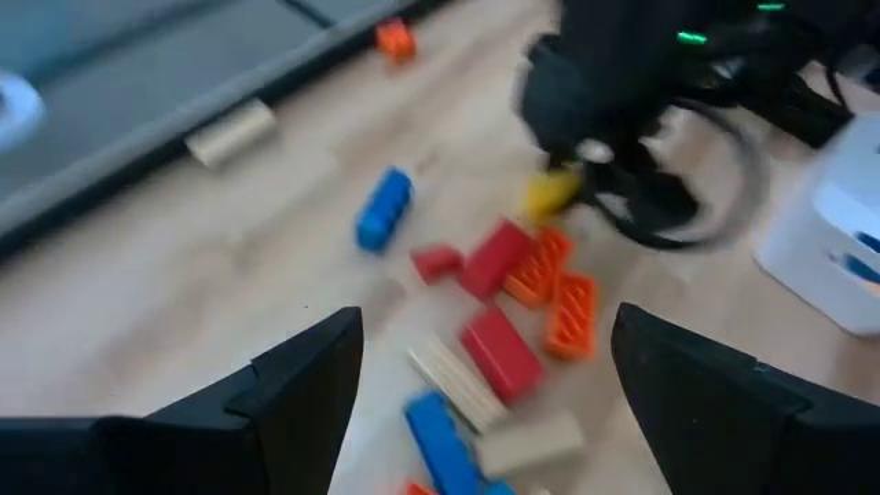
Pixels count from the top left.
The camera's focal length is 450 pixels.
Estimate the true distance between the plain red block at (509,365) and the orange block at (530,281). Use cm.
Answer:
7.5 cm
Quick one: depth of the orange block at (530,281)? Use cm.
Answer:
35.4 cm
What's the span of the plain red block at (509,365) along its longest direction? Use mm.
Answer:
63 mm
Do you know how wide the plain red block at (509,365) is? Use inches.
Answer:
1.4 in
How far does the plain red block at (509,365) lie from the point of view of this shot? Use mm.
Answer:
309 mm
